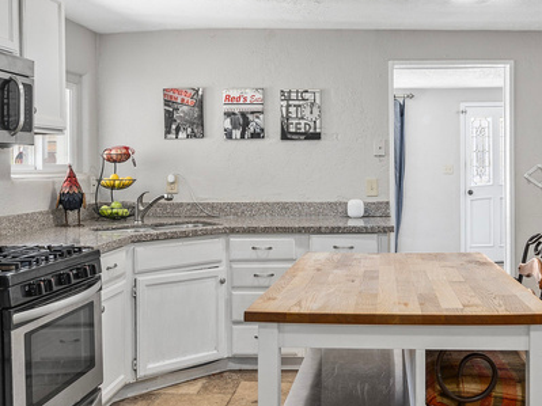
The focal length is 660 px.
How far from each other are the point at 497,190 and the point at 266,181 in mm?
3606

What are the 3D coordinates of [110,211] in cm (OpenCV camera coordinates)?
(-98, 4, 434)

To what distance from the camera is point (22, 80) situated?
3.12 m

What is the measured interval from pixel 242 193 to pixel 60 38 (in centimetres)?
164

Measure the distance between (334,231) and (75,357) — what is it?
5.57 feet

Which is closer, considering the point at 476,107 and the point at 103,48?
the point at 103,48

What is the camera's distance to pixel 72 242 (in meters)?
3.38

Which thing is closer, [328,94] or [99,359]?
[99,359]

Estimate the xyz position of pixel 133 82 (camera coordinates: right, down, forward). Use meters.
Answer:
(-0.92, -0.84, 4.72)

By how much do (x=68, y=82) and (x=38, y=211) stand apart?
932 millimetres

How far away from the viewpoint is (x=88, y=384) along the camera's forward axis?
9.84 ft

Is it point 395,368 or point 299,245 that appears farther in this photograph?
point 299,245

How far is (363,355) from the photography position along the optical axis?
284 cm

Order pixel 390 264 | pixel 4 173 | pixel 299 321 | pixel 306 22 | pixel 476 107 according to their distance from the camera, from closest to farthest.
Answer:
1. pixel 299 321
2. pixel 390 264
3. pixel 4 173
4. pixel 306 22
5. pixel 476 107

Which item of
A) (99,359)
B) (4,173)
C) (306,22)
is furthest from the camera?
(306,22)

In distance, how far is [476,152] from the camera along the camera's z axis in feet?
23.7

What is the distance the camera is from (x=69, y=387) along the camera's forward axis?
283 cm

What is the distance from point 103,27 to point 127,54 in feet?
0.79

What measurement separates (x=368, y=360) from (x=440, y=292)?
913 millimetres

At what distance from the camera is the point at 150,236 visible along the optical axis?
12.3 feet

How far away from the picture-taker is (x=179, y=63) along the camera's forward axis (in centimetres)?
467

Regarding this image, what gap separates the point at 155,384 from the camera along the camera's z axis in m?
3.91

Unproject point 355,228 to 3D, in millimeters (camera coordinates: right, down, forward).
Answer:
(522, 152, 3962)
